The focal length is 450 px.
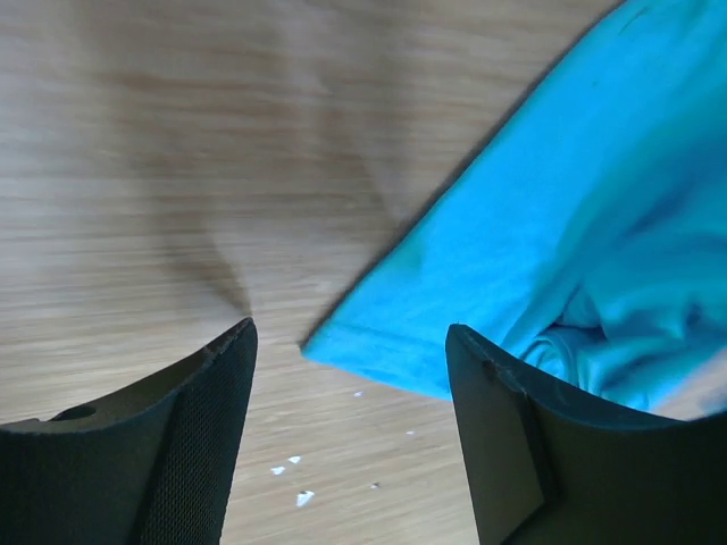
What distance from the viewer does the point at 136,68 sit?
9.8 cm

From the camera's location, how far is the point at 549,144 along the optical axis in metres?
0.15

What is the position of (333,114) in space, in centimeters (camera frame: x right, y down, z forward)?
(-0.8, -4.3, 12.0)

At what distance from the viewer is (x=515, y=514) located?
0.09m

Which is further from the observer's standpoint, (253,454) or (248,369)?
(253,454)

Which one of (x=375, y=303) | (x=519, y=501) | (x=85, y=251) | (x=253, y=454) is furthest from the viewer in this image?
(x=253, y=454)

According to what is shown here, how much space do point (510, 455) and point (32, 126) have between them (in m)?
0.12

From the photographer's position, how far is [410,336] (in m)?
0.19

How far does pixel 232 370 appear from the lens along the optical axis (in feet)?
0.39

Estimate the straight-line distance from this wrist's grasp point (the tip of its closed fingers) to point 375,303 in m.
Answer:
0.02

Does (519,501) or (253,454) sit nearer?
(519,501)

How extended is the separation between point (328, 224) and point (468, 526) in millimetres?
365

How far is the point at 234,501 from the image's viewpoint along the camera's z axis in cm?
22.6

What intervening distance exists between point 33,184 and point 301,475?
186 mm

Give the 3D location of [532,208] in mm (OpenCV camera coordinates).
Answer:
(63, -25, 167)

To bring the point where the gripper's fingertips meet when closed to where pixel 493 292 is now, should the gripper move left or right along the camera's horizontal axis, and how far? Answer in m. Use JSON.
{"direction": "right", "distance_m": 0.059}

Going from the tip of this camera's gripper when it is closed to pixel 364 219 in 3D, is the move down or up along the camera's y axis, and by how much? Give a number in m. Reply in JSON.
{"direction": "up", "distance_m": 0.036}

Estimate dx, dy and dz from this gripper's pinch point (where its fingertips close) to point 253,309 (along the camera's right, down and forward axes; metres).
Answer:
(-0.034, -0.006, 0.003)

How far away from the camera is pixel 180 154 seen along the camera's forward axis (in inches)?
4.42

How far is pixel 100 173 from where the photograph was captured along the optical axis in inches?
4.26

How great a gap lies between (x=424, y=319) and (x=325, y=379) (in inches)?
1.94

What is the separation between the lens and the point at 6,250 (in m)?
0.11

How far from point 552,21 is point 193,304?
5.38 inches

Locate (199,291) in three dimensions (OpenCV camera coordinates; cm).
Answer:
(-5.2, 0.5, 14.0)

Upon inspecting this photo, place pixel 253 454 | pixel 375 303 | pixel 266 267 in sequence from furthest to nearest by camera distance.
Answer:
pixel 253 454 → pixel 375 303 → pixel 266 267

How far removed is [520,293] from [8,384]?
0.19m

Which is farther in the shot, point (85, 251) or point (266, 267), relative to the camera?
point (266, 267)
